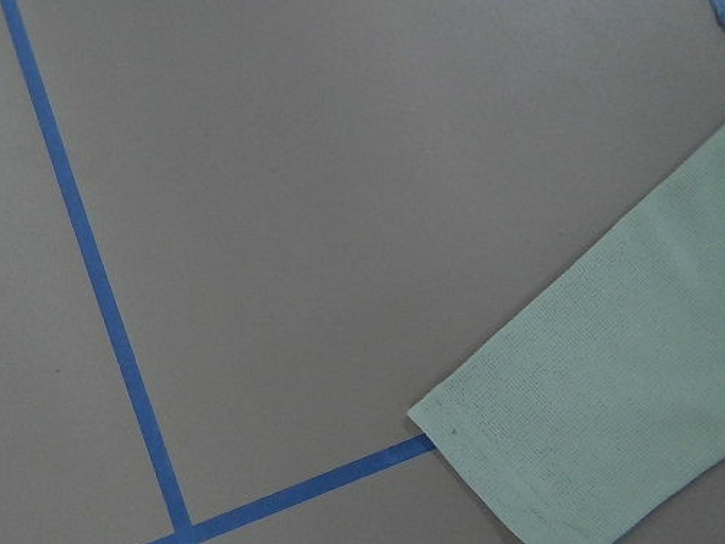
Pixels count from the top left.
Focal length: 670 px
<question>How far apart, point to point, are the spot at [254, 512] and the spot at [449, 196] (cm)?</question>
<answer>about 21.0 cm</answer>
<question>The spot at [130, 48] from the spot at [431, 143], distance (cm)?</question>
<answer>about 19.5 cm</answer>
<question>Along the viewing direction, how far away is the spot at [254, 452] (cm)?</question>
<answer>about 36.8 cm</answer>
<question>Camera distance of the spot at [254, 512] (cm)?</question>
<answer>about 36.2 cm</answer>
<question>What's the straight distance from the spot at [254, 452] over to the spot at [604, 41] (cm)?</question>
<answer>about 31.6 cm</answer>
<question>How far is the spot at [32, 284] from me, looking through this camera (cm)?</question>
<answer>about 38.6 cm</answer>
